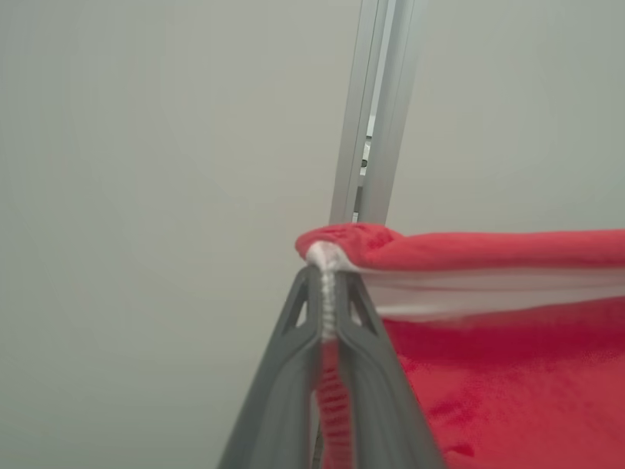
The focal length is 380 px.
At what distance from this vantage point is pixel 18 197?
39.5cm

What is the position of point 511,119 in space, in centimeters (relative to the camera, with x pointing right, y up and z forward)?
(23.4, 13.5, 43.3)

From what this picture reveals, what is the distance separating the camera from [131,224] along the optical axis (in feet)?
1.390

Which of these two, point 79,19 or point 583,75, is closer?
point 79,19

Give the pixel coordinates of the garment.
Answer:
(612, 387)

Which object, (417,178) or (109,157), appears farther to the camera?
(417,178)

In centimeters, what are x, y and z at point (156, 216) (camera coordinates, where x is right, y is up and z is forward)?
(-17.2, 1.9, 42.7)

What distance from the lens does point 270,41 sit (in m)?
0.403

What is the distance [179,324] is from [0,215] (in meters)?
0.216

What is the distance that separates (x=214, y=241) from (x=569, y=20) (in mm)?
471

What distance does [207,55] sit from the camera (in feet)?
1.301

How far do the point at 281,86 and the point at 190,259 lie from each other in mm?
221

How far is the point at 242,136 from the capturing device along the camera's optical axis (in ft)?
1.388

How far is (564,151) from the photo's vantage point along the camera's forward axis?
1.469 ft

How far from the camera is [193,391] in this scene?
491mm

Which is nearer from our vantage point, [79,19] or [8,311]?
[79,19]

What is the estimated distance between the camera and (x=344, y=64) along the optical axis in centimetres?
41.6

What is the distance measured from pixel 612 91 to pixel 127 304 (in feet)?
2.069

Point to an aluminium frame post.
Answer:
(377, 88)
